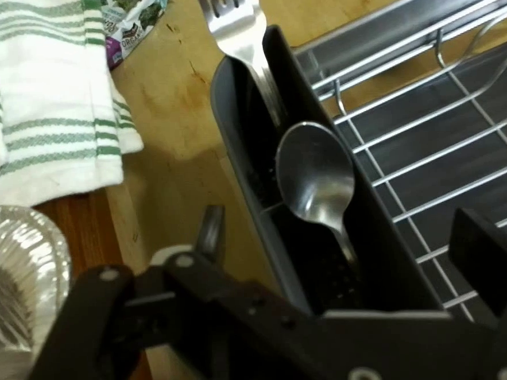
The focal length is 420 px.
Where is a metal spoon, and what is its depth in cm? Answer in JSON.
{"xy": [315, 167], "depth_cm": 19.4}
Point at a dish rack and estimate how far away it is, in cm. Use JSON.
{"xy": [465, 196], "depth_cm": 28.6}
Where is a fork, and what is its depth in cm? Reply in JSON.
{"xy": [242, 30], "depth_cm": 23.3}
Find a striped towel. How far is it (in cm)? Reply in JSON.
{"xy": [46, 81], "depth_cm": 27.3}
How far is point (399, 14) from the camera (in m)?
0.285
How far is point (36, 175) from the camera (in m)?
0.235
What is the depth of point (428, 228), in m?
0.284
